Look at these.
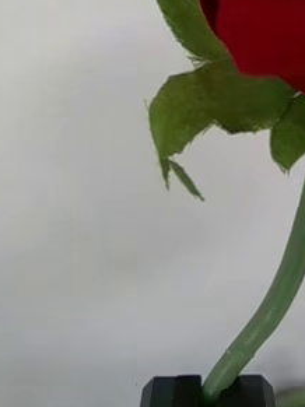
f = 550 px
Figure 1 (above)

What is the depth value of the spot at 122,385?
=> 261 mm.
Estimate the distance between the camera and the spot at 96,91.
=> 216 mm.
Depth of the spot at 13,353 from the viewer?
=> 263 mm.
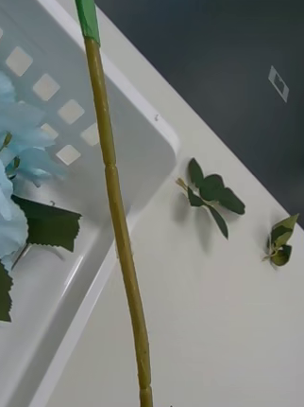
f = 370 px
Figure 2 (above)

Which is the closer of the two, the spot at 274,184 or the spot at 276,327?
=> The spot at 276,327.
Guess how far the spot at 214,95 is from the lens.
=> 1959 mm.
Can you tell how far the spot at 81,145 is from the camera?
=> 323 mm.
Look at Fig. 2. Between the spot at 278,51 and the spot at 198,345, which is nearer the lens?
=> The spot at 198,345.
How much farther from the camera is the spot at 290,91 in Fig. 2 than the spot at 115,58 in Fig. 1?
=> 2388 mm.
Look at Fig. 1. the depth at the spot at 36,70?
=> 217 mm.
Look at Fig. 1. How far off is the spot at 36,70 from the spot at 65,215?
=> 61 mm.
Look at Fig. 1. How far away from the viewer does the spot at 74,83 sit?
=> 216 mm.
